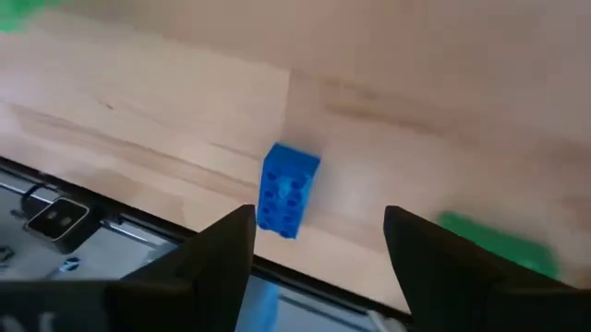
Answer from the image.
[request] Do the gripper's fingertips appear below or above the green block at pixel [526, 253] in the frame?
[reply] In the frame, the gripper's fingertips are above the green block at pixel [526, 253].
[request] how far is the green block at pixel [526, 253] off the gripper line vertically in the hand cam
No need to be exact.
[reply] In the end effector frame, the vertical misalignment between the approach axis and the green block at pixel [526, 253] is 5 centimetres down.
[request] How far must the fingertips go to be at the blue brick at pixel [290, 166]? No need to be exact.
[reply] From the fingertips, the distance to the blue brick at pixel [290, 166] comes to 7 centimetres.
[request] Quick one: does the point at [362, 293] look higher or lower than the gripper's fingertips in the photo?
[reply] In the photo, the point at [362, 293] appears lower than the gripper's fingertips.
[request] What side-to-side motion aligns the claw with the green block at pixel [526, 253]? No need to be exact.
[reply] With respect to the gripper tips, the lateral displacement of the green block at pixel [526, 253] is 13 centimetres to the right.
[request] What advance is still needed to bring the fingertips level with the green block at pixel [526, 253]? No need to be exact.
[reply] The fingertips would draw even with the green block at pixel [526, 253] after a forward move of 5 centimetres.
